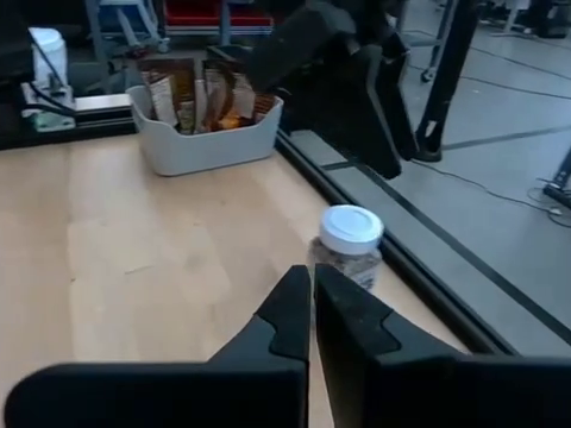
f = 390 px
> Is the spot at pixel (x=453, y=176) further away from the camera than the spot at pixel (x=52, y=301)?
Yes
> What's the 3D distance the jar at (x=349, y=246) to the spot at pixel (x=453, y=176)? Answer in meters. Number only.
2.33
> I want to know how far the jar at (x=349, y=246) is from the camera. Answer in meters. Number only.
0.27
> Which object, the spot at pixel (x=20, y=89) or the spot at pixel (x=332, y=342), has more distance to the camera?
spot at pixel (x=20, y=89)
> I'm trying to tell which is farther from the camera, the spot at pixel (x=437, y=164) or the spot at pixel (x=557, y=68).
spot at pixel (x=557, y=68)
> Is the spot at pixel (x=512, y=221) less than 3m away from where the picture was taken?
Yes
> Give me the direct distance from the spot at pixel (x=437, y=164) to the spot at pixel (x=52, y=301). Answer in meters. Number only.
2.48
